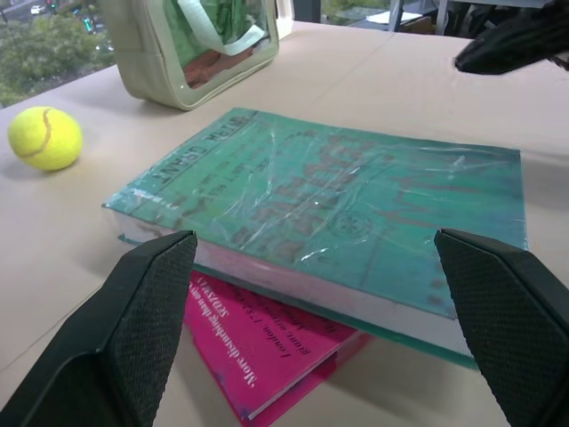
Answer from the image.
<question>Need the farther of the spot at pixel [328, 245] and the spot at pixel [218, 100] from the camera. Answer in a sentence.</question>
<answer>Measured from the camera, the farther of the spot at pixel [328, 245] and the spot at pixel [218, 100] is the spot at pixel [218, 100].</answer>
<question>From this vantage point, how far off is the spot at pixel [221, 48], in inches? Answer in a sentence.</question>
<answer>The spot at pixel [221, 48] appears at a camera distance of 16.5 inches.</answer>
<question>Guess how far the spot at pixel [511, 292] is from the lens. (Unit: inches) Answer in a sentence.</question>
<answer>The spot at pixel [511, 292] is at a depth of 2.7 inches.</answer>
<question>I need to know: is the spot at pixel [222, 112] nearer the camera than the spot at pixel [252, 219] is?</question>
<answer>no</answer>
